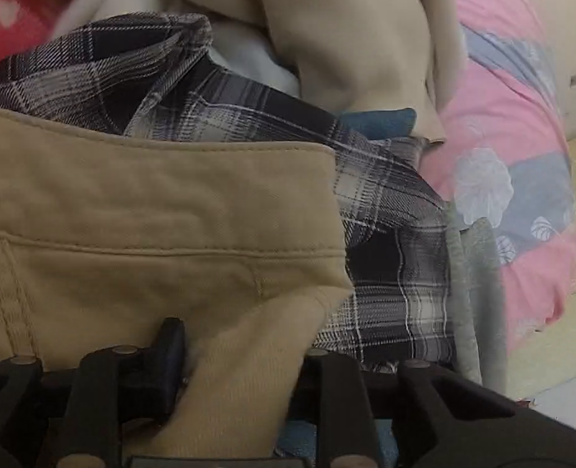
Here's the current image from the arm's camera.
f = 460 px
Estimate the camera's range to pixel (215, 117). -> Estimated at 0.204 m.
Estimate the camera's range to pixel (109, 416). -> Estimated at 0.068 m.
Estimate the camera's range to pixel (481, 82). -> Estimated at 0.660 m.
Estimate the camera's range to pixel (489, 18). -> Estimated at 0.672 m.
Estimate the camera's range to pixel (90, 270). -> Estimated at 0.113 m.
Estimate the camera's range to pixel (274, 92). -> Estimated at 0.219 m.
